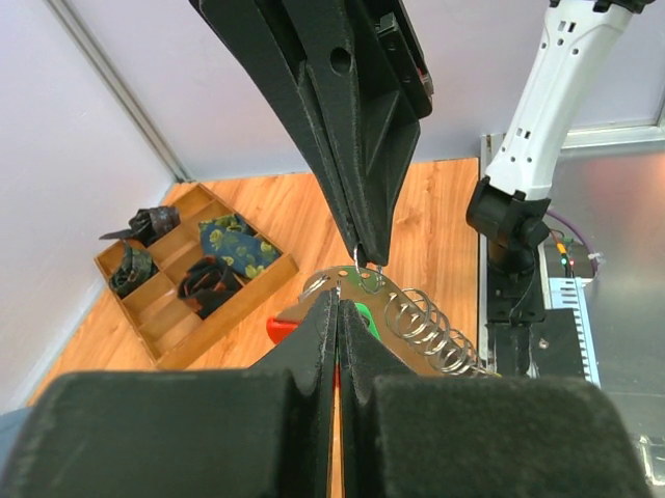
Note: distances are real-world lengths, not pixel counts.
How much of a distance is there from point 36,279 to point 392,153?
768mm

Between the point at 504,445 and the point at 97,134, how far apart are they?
3.201 ft

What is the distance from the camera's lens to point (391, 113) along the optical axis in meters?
0.181

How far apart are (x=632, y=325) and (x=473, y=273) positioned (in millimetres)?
199

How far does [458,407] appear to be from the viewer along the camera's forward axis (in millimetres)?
33

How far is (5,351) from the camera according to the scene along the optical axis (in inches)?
26.07

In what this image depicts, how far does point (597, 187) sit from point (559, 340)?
0.290m

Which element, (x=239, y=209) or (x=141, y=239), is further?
(x=239, y=209)

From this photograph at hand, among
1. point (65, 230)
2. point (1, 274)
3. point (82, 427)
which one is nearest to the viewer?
point (82, 427)

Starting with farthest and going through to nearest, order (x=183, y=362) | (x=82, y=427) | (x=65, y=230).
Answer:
(x=65, y=230) → (x=183, y=362) → (x=82, y=427)

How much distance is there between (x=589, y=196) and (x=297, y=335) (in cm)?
66.9

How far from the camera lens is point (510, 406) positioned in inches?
1.30

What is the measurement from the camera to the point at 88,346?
27.93 inches

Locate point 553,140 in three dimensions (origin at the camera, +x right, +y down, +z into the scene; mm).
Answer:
(228, -119, 428)

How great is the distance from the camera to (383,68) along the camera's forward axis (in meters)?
0.175

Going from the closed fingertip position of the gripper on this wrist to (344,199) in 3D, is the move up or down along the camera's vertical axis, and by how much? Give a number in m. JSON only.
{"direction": "up", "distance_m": 0.040}

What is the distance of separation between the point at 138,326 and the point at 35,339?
213 millimetres

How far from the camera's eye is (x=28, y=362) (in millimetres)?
695

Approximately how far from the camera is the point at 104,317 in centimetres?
74.7

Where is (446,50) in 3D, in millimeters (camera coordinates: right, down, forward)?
(178, -337, 669)

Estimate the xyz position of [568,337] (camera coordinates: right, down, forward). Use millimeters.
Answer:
(280, 104, 490)

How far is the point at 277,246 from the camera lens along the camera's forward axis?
2.214 ft

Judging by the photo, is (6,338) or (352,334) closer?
(352,334)

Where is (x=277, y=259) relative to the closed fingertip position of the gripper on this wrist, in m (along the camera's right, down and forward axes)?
(-0.097, -0.007, 0.502)

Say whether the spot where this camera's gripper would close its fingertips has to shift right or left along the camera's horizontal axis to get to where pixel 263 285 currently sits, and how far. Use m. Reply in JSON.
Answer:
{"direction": "left", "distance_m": 0.120}

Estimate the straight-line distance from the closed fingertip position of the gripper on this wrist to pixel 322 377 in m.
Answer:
0.072
